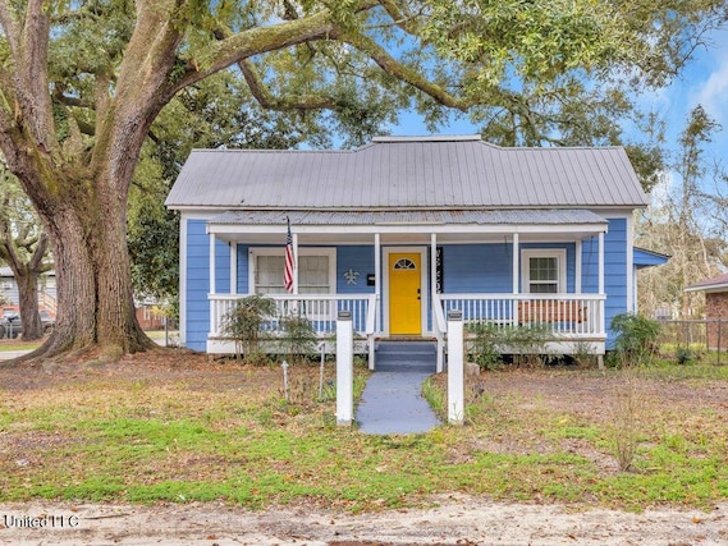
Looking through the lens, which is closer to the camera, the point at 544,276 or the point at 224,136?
the point at 544,276

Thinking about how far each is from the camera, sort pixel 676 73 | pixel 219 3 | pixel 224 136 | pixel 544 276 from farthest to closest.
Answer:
pixel 224 136 → pixel 676 73 → pixel 544 276 → pixel 219 3

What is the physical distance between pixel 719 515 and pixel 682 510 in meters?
0.22

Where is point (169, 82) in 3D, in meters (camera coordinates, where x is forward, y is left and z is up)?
(12.66, 4.04, 3.96)

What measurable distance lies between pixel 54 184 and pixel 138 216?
7103mm

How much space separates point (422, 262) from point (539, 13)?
618 centimetres

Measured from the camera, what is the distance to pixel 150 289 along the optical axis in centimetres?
2008

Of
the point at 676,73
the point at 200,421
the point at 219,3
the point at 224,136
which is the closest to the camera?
the point at 200,421

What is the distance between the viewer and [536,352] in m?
11.7

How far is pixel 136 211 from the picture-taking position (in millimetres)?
18408

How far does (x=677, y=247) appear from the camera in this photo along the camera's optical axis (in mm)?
34030

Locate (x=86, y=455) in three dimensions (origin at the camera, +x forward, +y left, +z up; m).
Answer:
(5.53, 2.51, -1.66)

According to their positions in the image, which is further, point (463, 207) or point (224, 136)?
point (224, 136)

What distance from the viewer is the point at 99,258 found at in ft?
40.5

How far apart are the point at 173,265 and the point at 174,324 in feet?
46.6

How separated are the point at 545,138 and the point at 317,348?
38.3 ft

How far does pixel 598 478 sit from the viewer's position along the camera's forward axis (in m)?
4.75

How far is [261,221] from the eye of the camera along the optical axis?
12.2 m

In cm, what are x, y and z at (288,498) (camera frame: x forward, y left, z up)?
(443, 55, -164)

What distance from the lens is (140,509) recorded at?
4.26m

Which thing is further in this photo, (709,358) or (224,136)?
(224,136)

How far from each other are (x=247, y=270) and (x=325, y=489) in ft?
32.2

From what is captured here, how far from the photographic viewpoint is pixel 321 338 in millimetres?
11821
